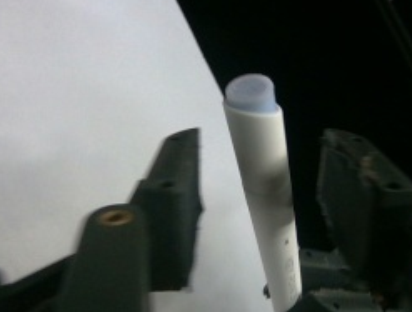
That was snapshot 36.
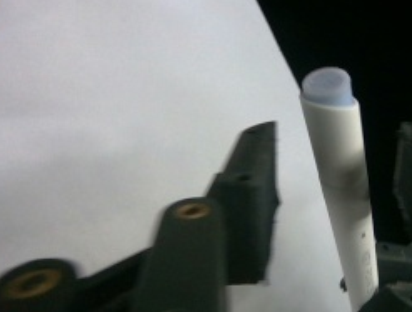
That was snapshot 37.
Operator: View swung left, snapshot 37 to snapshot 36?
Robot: no
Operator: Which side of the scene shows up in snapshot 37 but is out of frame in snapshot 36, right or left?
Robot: left
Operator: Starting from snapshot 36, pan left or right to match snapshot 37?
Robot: left
